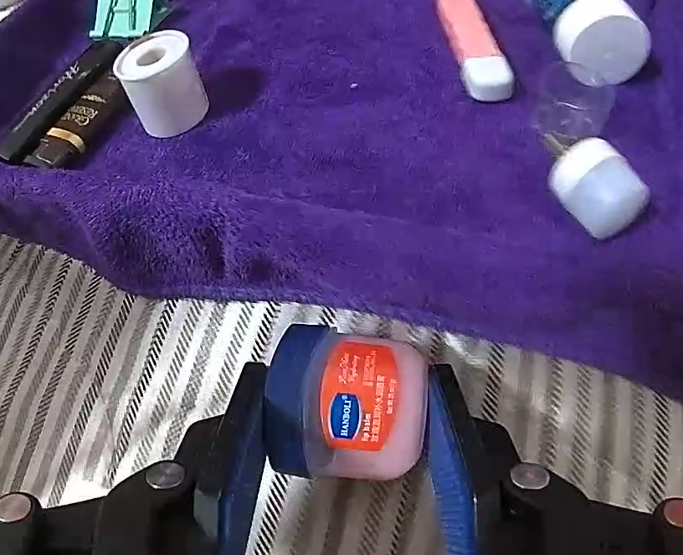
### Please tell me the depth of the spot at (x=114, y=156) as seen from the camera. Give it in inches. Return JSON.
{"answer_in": 7.1}

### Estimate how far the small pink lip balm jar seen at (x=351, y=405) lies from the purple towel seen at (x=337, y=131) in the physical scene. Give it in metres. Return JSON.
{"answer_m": 0.103}

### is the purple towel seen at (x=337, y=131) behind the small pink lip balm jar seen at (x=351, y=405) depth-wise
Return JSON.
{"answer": true}

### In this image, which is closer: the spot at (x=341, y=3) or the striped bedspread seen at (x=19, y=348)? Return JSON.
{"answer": "striped bedspread seen at (x=19, y=348)"}

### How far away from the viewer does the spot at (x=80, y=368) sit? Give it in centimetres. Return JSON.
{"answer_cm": 14.3}

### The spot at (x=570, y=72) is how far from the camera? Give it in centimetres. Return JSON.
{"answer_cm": 17.0}

